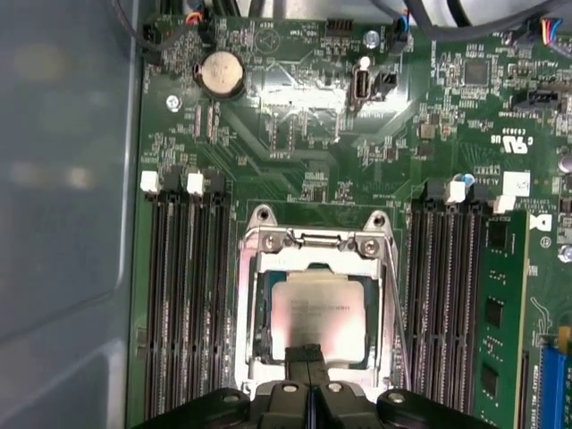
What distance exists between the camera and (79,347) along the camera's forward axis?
135mm

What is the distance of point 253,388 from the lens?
6.34 inches

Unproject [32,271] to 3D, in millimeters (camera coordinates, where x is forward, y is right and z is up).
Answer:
(108, -78, -16)

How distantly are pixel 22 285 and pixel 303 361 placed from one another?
3.91 inches

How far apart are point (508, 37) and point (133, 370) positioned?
0.800ft

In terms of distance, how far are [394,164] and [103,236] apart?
136mm

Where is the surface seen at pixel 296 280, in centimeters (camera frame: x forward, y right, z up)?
(16.4, 0.6, -2.9)

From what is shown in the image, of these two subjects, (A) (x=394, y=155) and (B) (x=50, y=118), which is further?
(A) (x=394, y=155)

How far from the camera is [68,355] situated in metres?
0.13

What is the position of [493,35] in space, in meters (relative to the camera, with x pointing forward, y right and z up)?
(0.170, 0.102, 0.089)

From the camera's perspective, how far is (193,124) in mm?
172

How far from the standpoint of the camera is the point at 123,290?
6.60 inches

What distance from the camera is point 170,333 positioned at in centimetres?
17.0

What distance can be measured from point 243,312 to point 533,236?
14.5cm

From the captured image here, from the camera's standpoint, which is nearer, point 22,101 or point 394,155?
point 22,101

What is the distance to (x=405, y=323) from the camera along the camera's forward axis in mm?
170

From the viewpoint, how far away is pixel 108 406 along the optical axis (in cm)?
16.6

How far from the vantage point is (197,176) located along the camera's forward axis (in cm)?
15.4

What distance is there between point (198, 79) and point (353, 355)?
14.8 centimetres

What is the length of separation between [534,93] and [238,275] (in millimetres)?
162
